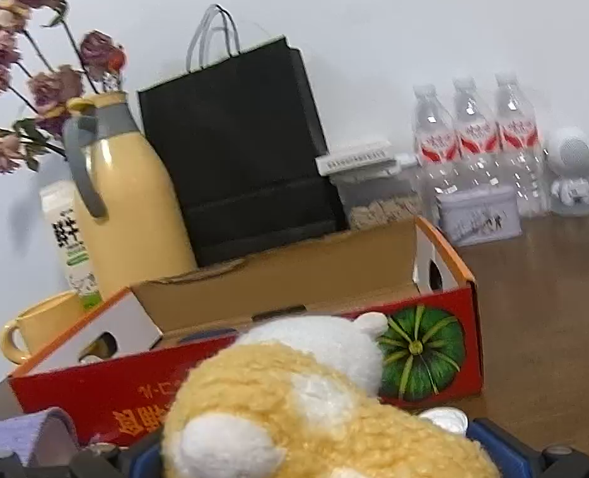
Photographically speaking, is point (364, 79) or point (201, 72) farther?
point (364, 79)

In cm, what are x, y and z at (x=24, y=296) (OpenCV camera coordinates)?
(-60.9, 10.7, 92.7)

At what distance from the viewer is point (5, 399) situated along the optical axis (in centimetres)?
46.2

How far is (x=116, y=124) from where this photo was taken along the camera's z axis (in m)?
0.562

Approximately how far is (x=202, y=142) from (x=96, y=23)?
375mm

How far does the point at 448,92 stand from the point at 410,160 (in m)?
0.186

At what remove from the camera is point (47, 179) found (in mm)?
845

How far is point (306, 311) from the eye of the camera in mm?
478

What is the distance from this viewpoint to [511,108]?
2.059 ft

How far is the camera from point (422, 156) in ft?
2.146

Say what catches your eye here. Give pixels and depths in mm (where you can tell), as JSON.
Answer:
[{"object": "yellow jug", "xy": [129, 210], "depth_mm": 547}, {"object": "milk carton", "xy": [69, 242]}, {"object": "black paper bag", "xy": [242, 153], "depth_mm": 649}]

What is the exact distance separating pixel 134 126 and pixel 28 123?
257 mm

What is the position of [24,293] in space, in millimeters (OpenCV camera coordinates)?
(-609, 98, 925)

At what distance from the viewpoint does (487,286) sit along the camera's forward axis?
1.376ft

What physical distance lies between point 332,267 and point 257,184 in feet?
0.738

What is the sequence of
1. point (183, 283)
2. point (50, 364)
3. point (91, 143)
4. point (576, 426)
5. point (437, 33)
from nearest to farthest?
point (576, 426) → point (50, 364) → point (183, 283) → point (91, 143) → point (437, 33)

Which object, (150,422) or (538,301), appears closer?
(150,422)

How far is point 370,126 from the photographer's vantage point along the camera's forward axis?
71.3cm
